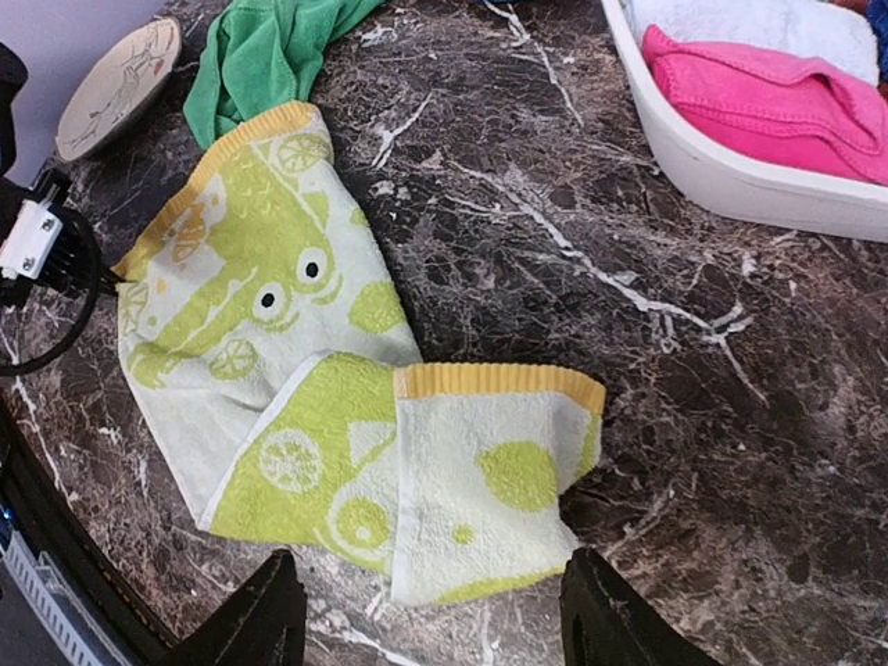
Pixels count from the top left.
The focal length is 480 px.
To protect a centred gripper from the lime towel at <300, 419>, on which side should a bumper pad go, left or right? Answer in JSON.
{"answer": "left"}
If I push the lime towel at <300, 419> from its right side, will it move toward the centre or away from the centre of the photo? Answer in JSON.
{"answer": "away from the centre"}
